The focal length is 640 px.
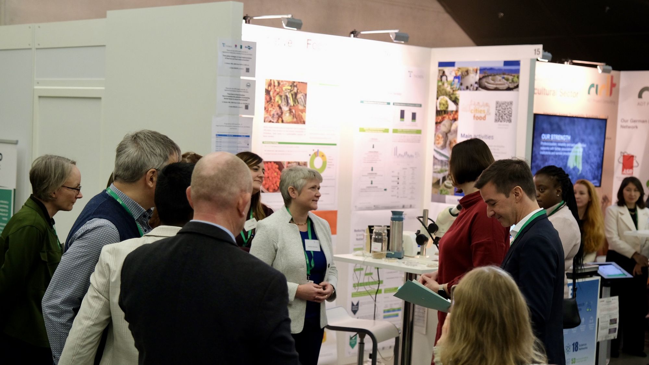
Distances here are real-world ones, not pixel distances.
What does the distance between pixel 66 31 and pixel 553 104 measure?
5.20 metres

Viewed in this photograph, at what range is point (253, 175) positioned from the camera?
3.76m

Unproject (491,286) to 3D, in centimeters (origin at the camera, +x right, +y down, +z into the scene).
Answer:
(42, 26, 161)

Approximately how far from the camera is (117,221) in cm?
216

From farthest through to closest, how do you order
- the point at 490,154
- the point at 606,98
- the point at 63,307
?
the point at 606,98 → the point at 490,154 → the point at 63,307

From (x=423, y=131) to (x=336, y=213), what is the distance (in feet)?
4.23

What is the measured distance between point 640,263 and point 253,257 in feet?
18.4

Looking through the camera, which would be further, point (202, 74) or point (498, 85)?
point (498, 85)

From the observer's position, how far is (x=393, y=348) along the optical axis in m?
6.10

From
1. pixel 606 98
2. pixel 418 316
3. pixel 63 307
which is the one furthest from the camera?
pixel 606 98

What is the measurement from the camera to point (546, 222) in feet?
7.58

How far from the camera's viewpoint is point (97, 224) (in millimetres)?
2092

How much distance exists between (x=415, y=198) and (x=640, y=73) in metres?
3.60

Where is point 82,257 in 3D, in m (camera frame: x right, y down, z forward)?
(-0.78, 0.24, 2.06)

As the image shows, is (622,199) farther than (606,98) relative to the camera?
No

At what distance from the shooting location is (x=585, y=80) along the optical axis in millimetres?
7406

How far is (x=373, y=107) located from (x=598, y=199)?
6.99ft

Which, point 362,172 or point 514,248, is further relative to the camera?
point 362,172

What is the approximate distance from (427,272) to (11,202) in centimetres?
312

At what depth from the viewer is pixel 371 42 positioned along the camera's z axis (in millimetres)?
5664

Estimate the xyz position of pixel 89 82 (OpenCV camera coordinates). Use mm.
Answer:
(-1515, -645, 4102)

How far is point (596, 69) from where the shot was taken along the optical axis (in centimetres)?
749

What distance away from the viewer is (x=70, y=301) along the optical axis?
2.05 meters
